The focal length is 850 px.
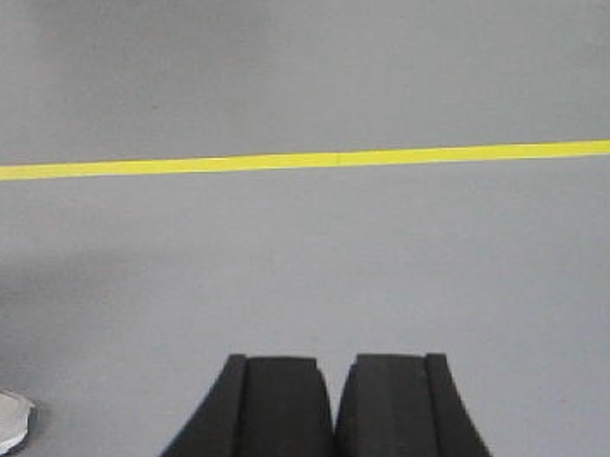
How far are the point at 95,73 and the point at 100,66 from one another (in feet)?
0.145

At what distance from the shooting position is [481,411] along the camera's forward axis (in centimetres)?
121.4

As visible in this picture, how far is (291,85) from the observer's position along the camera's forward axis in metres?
2.083

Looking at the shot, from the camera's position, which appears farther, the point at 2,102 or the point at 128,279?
the point at 2,102

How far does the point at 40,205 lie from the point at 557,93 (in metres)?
1.164

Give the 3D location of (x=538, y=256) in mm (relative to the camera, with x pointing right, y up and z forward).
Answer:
(410, -50, 1479)

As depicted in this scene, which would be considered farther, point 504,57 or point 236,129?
point 504,57

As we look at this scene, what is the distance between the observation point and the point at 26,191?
1.804 metres

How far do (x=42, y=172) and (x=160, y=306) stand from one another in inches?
22.34

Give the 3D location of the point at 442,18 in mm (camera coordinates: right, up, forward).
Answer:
(379, 582, 2312)

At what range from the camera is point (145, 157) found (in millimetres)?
1883

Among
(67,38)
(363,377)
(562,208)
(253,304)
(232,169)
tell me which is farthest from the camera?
(67,38)

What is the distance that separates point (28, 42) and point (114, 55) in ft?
0.981

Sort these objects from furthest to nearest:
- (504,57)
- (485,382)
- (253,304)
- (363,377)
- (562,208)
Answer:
(504,57), (562,208), (253,304), (485,382), (363,377)

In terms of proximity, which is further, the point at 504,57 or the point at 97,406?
the point at 504,57

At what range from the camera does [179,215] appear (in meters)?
1.686

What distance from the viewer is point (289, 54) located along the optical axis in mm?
2229

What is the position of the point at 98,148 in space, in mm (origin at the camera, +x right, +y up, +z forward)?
(-463, 181, 1930)

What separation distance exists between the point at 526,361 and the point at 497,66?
995 mm

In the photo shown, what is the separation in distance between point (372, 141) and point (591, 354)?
2.396 feet

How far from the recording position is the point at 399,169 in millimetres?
1743

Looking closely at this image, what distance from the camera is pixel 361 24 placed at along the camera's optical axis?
232.8cm

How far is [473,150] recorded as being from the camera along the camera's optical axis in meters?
1.773
